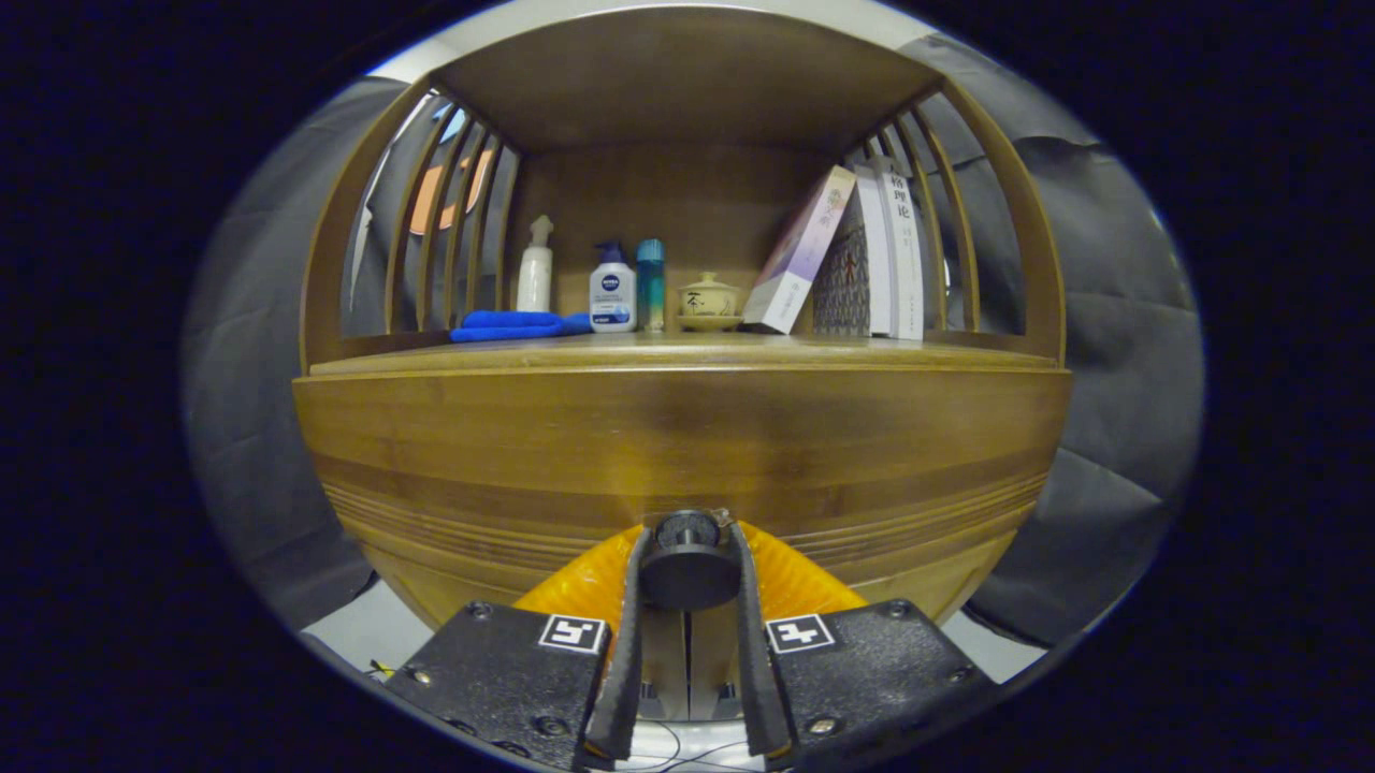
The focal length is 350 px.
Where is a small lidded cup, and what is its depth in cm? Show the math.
Pixel: (710, 302)
Endpoints: (679, 301), (739, 301)
Span in pixels = 739 - 679 = 60 px
True span ≈ 8.1 cm
Distance from the camera = focal length × true span / span in pixels = 350 × 8.1 / 60 = 47.2 cm
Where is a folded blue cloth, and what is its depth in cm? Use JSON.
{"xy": [515, 323], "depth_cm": 36.1}
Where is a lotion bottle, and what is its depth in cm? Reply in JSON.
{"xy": [612, 290], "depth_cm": 45.2}
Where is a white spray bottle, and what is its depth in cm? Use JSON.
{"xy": [534, 267], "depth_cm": 43.0}
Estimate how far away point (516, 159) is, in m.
0.375
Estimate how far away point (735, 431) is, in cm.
15.6
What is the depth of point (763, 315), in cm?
34.5
